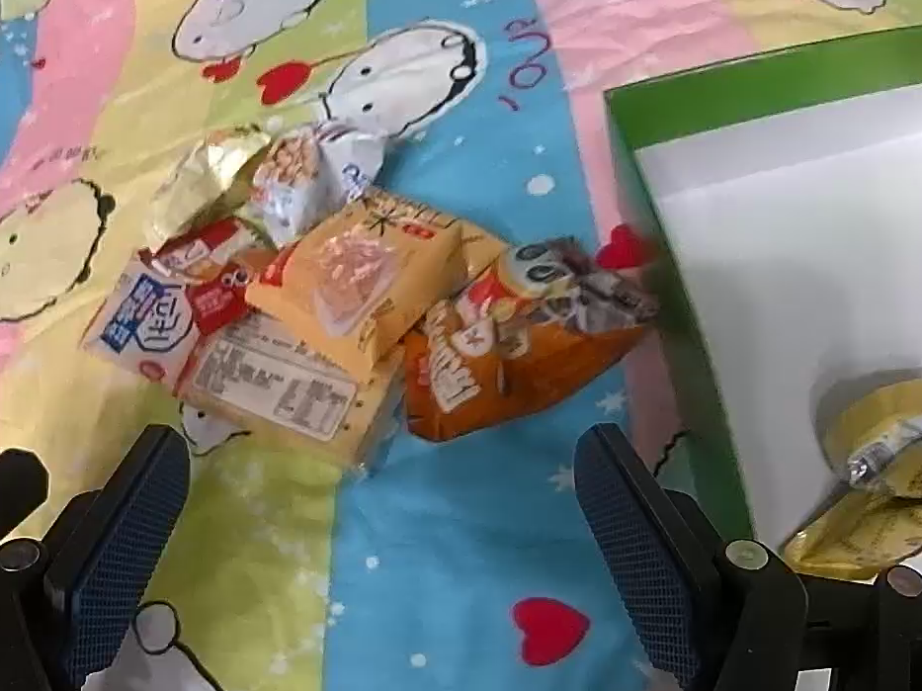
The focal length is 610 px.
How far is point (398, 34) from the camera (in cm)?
39.2
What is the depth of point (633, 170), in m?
0.19
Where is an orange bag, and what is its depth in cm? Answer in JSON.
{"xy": [509, 355], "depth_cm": 20.4}
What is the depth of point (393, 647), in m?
0.19
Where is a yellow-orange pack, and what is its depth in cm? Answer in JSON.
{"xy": [361, 276], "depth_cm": 24.5}
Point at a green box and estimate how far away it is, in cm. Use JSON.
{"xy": [786, 78], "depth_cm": 19.9}
